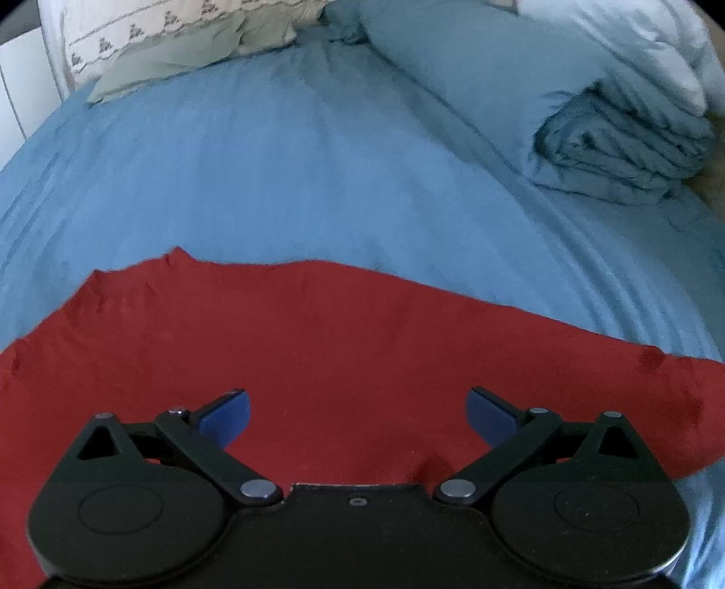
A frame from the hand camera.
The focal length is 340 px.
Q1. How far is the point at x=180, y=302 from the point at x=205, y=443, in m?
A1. Approximately 0.204 meters.

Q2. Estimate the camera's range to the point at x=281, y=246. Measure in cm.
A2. Looks like 28.6 centimeters.

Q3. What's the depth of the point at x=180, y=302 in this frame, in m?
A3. Maybe 0.244 meters.

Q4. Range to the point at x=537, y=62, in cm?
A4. Roughly 29.0 centimeters from the viewpoint.

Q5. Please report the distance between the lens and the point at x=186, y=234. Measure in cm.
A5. Roughly 29.6 centimeters.

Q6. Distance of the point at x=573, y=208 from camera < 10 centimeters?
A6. No.

